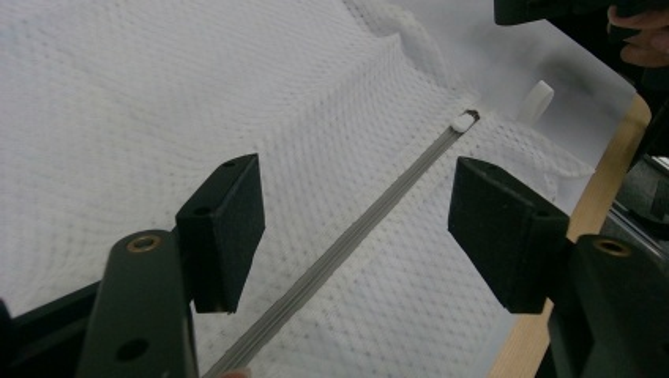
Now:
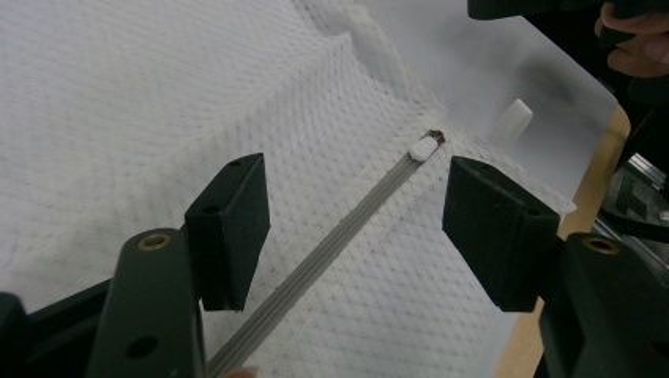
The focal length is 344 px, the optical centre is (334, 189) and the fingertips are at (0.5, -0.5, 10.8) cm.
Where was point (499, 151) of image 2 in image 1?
[526, 126]
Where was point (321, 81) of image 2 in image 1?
[375, 73]
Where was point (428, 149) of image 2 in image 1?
[467, 123]
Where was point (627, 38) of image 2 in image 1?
[633, 34]
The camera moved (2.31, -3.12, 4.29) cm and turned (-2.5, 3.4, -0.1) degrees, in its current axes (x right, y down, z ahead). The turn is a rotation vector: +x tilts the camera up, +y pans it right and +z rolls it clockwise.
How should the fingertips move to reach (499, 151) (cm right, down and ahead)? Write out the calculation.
Same point in image 1: (526, 126)
Lens distortion: small
Corrected for the turn = (526, 126) rotated by (2.5, -3.4, 0.1) degrees = (502, 113)
Disparity in y = 113 − 151 = -38 px
Pixels from centre = 113 − 189 = -76 px
Depth = (focal length × move down − pixels from centre × move ahead) ÷ disparity = (344 × (-3.12) − (-76) × 4.29) ÷ (-38) = (-1073.28 − (-326.04)) ÷ (-38) = -747.24 ÷ (-38) = 19.7 cm
Right of the camera = (x − centre x) × depth ÷ focal length = (499 − 334) × 19.7 ÷ 344 = 9.4 cm
Down from the camera = (y − centre y) × depth ÷ focal length = (151 − 189) × 19.7 ÷ 344 = -2.2 cm
Offset = (right, down, depth) − fingertips = (9.4, -2.2, 19.7) − (0.5, -0.5, 10.8) = (8.9, -1.7, 8.9) cm
Between the fingers? no
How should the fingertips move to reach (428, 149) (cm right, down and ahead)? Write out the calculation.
Same point in image 1: (467, 123)
Lens distortion: small
Corrected for the turn = (467, 123) rotated by (2.5, -3.4, 0.1) degrees = (445, 109)
Disparity in y = 109 − 149 = -40 px
Pixels from centre = 109 − 189 = -80 px
Depth = (focal length × move down − pixels from centre × move ahead) ÷ disparity = (344 × (-3.12) − (-80) × 4.29) ÷ (-40) = (-1073.28 − (-343.2)) ÷ (-40) = -730.08 ÷ (-40) = 18.3 cm
Right of the camera = (x − centre x) × depth ÷ focal length = (428 − 334) × 18.3 ÷ 344 = 5.0 cm
Down from the camera = (y − centre y) × depth ÷ focal length = (149 − 189) × 18.3 ÷ 344 = -2.1 cm
Offset = (right, down, depth) − fingertips = (5.0, -2.1, 18.3) − (0.5, -0.5, 10.8) = (4.5, -1.6, 7.5) cm
Between the fingers? no
